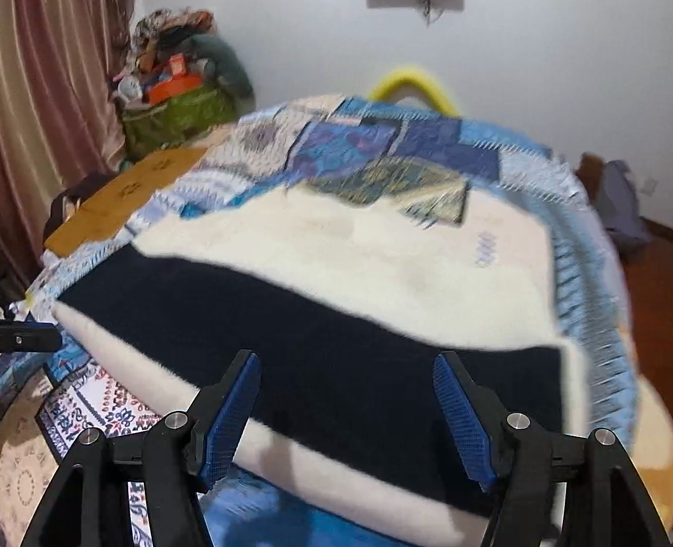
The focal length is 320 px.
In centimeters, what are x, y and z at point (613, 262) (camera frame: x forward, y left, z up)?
(33.2, -39.7, 1.8)

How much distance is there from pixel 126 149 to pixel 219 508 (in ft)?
6.697

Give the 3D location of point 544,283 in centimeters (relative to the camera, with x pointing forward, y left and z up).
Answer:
(22.8, -17.5, -0.8)

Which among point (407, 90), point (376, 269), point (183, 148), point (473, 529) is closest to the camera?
point (473, 529)

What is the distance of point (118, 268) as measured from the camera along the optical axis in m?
0.271

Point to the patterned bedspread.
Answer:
(365, 153)

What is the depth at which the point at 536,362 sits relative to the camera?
6.57 inches

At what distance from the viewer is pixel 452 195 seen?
0.333m

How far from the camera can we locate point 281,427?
139 mm

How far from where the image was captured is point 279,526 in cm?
12.2

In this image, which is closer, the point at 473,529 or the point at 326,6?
the point at 473,529

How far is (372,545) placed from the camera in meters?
0.115

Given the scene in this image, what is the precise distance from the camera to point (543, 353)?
0.171 metres

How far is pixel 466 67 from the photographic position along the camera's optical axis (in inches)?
42.30

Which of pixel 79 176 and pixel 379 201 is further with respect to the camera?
pixel 79 176

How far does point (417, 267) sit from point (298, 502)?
0.182 m

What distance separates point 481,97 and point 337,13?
0.753 metres

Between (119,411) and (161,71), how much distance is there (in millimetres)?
1865

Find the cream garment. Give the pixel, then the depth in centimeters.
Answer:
(405, 256), 24.7 centimeters
